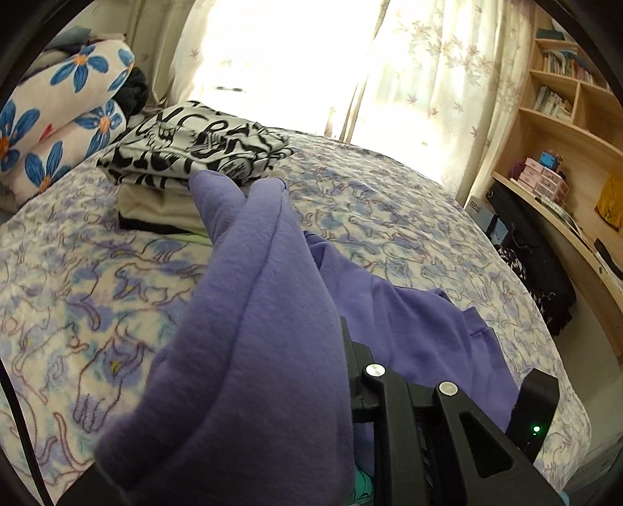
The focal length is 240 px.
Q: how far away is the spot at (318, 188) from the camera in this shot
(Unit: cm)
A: 59.8 cm.
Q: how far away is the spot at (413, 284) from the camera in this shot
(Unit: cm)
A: 41.5 cm.
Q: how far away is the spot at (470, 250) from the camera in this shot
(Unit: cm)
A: 58.1 cm.
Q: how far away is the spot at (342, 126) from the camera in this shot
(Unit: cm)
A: 114.9 cm.
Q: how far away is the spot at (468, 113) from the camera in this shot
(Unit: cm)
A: 88.3 cm.
